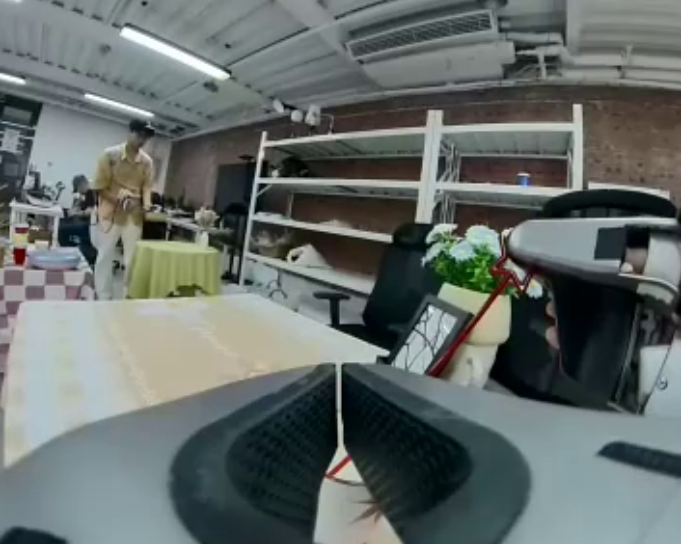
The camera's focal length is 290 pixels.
### Please determine how far apart the spot at pixel (440, 174) and the spot at pixel (477, 147) are. (in m) Digits only.
0.43

### Tell me the distance from the viewpoint to the spot at pixel (477, 147). (in m) Digits only.
2.09

### From where this photo was taken, how far away is the spot at pixel (218, 122) in m? Digits only.
4.29

### Find how much deeper the spot at pixel (400, 166) is than the spot at pixel (141, 259) in this image. (in m) Digits only.
1.07

### Depth estimate for the spot at pixel (105, 53), please. (in m) Digits only.
2.42

### I want to know how far the spot at pixel (440, 174) is from the camera. (in m) Digits only.
2.45

### How far from the camera would you say the spot at pixel (473, 76) is in m? Digits only.
2.08

